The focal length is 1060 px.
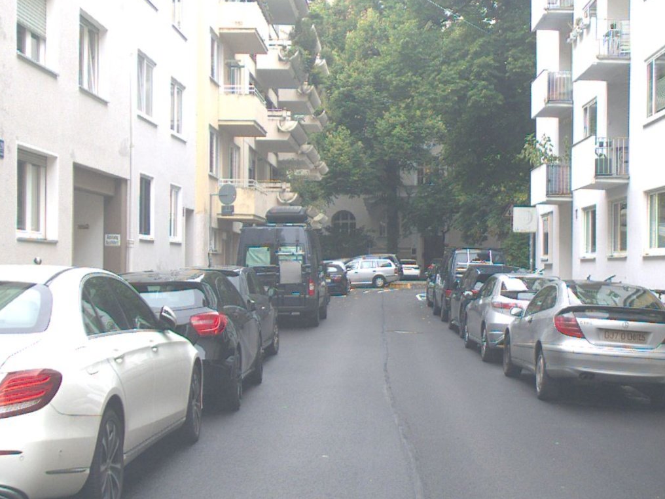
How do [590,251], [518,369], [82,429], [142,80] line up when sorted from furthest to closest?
[590,251] → [142,80] → [518,369] → [82,429]

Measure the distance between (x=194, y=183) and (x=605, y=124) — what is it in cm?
1205

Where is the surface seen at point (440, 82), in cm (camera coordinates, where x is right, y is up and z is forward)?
(423, 624, 4122)

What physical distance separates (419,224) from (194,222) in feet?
138

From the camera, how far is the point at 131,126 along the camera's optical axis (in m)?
23.8

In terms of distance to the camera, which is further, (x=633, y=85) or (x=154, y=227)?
(x=154, y=227)

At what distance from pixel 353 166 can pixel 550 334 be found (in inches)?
2243

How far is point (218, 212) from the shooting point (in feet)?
112

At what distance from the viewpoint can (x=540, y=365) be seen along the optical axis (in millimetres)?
13174

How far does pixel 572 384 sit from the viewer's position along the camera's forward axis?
12649mm

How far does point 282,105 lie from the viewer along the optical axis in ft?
174

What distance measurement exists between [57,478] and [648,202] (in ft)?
63.3

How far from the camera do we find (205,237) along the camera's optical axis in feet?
105

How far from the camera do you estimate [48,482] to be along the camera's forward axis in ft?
17.6

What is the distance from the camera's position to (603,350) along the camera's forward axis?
39.5 ft

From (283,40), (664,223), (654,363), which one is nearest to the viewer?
(654,363)

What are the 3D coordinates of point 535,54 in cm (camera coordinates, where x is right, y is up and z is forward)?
(801, 737, 4147)

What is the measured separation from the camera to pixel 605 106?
26.7 metres

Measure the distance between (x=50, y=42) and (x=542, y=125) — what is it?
2144cm

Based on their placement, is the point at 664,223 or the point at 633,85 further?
the point at 633,85

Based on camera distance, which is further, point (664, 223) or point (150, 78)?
point (150, 78)

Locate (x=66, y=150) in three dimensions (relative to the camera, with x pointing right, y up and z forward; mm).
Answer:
(-4769, 1683, 19293)

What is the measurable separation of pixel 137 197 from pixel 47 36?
6188mm
